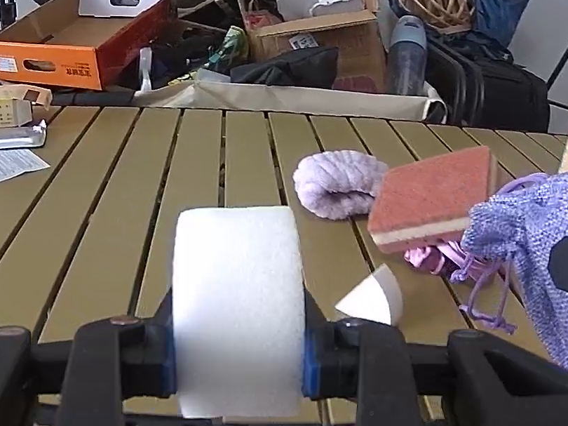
1. Turning the image 90 degrees clockwise, in which half would the pink sponge land, bottom or top?
Bottom.
2. Name the side of the white foam block at (x=237, y=303) where the pink sponge isn't, right or left.
Left.
3. With only the camera's flash as light, would the white foam block at (x=237, y=303) receive less flash light than the pink sponge?
No.
4. If the white foam block at (x=237, y=303) were tagged 'small' and the pink sponge tagged 'large', would the tags be wrong?
No.
5. If the pink sponge and the white foam block at (x=237, y=303) were each laid flat in a case, which would need the longer case, the white foam block at (x=237, y=303) or the pink sponge?
The pink sponge.
